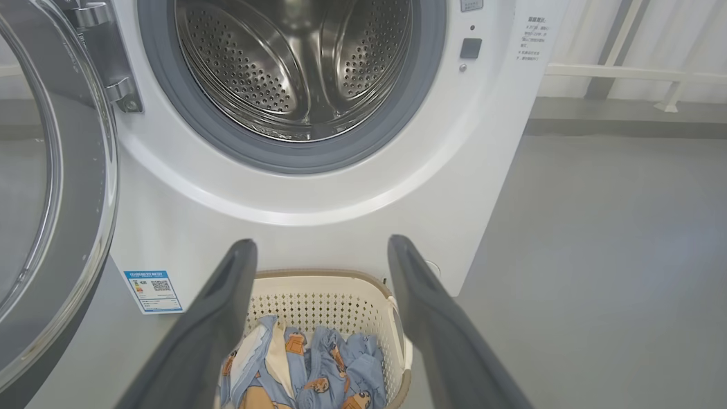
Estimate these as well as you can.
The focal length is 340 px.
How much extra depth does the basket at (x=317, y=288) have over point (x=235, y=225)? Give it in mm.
72
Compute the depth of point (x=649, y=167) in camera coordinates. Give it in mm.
1194
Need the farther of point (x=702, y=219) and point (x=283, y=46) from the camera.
point (x=702, y=219)
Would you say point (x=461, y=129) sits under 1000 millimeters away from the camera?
yep
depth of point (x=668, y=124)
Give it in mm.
1357
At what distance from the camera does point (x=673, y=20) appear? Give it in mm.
1239
